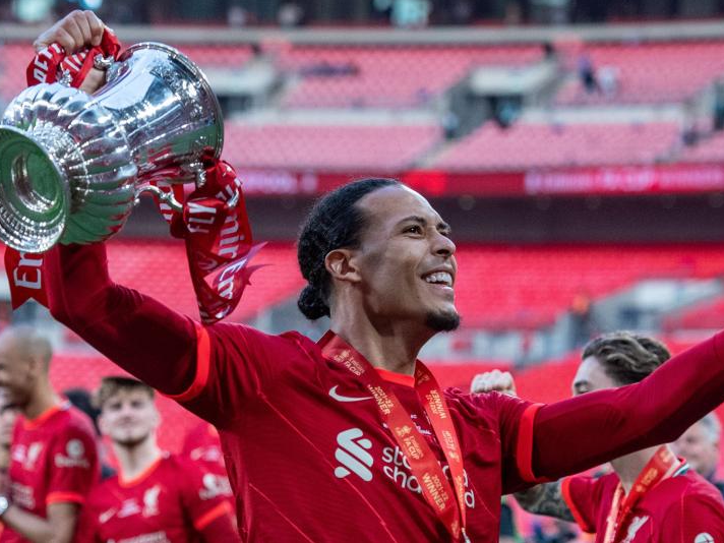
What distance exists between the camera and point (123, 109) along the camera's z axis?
6.93 feet

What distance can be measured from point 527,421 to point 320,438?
517mm

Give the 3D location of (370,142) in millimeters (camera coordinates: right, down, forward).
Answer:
(156, -2311, 22431)

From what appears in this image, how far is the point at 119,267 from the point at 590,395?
19.0m

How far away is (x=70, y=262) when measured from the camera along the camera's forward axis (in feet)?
6.54

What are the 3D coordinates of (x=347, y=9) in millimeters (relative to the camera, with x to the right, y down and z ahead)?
(-306, -5449, 25996)

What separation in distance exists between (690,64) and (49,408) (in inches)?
804

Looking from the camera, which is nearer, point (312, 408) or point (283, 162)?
point (312, 408)

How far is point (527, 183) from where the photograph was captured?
20268 millimetres

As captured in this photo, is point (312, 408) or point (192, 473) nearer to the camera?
point (312, 408)

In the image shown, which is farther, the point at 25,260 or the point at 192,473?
the point at 192,473

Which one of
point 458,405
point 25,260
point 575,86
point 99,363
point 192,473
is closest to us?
point 25,260

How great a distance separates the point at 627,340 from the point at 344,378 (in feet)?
4.44

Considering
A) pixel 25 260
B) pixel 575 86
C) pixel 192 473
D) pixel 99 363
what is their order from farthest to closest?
pixel 575 86, pixel 99 363, pixel 192 473, pixel 25 260

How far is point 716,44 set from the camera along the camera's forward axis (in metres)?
23.7

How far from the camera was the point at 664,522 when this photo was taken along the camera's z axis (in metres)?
3.03

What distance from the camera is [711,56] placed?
23443 millimetres

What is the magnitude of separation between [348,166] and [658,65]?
6.56m

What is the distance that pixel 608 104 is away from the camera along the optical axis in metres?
22.7

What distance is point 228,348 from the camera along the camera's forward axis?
2.23 meters

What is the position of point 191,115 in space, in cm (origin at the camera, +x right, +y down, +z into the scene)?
(-31, -28, 228)

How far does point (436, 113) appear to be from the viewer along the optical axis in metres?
23.5

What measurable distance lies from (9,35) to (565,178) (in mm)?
11914
